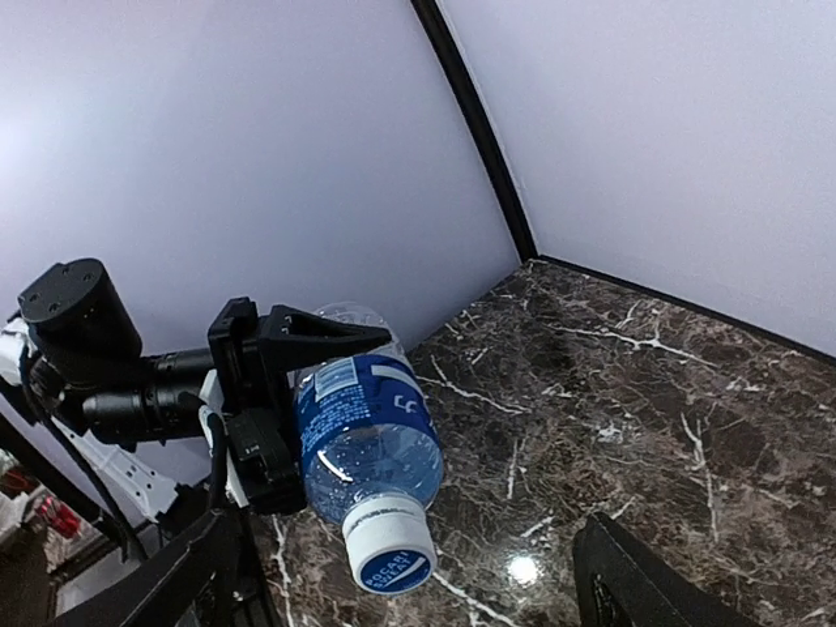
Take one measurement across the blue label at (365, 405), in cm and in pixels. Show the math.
Real size ≈ 5.8 cm
Edges: (298, 420), (421, 394)
Size in the image = √((421 - 298)² + (420 - 394)²) = 126 px
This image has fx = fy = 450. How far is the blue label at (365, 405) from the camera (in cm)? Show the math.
Depth = focal length · real size / size in the image = 450 · 5.8 / 126 = 20.7 cm
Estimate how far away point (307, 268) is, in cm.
72.4
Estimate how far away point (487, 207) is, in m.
0.856
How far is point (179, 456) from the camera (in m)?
0.724
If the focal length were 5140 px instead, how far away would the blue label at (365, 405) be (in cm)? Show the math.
Depth = focal length · real size / size in the image = 5140 · 5.8 / 126 = 236.6 cm
